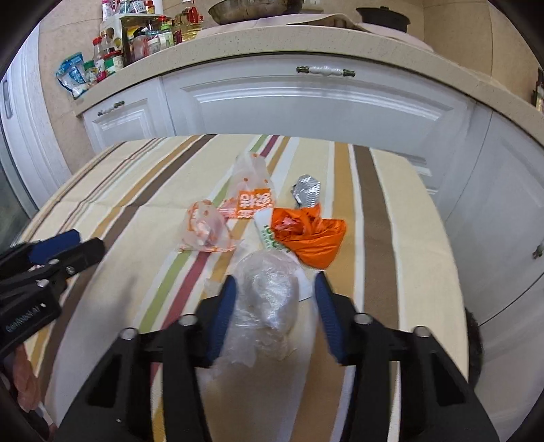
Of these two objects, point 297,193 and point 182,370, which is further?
point 297,193

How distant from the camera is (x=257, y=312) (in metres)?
0.109

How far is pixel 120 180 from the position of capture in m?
0.290

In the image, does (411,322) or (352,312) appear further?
(411,322)

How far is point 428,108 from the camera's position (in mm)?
331

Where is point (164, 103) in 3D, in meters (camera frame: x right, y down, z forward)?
(-0.284, -0.323, 0.413)

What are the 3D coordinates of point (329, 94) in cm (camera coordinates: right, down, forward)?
(11.8, -28.8, 37.2)

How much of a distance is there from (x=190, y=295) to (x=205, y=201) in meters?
0.073

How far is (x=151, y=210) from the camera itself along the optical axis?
223 mm

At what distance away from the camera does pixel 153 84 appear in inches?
14.35

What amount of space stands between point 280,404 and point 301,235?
116 millimetres

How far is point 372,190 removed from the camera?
0.744ft

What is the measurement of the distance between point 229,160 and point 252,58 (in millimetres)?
256

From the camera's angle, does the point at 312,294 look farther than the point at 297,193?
No

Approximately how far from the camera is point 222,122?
1.492 ft

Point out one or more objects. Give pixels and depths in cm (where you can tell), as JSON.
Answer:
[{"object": "white-green wrapper", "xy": [267, 231]}, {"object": "black bin", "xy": [472, 340]}, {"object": "crumpled clear plastic bag", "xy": [265, 292]}, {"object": "foil scrap", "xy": [306, 188], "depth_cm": 20.9}, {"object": "orange crumpled bag", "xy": [309, 238], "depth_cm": 14.7}, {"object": "orange-printed clear bag", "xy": [251, 200]}]

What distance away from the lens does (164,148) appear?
36.0 cm

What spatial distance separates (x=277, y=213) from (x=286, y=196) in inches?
2.99
